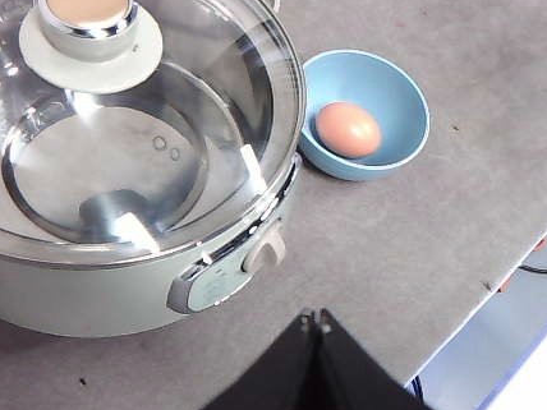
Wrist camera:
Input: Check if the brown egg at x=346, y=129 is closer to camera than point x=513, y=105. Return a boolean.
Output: true
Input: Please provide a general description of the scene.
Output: A round, pale appliance with a transparent lid and a front knob stands on a grey-brown surface. Beside it is a blue bowl containing a single brown egg. A dark, blurred object appears at the bottom edge of the view, and part of a cable is visible at the right.
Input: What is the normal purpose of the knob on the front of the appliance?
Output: Adjusting the appliance's settings.
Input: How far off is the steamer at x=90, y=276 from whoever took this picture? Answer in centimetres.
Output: 29 cm
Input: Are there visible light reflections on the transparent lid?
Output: Yes, several bright reflections.
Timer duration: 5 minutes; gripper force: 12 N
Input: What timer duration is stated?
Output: 5 minutes.
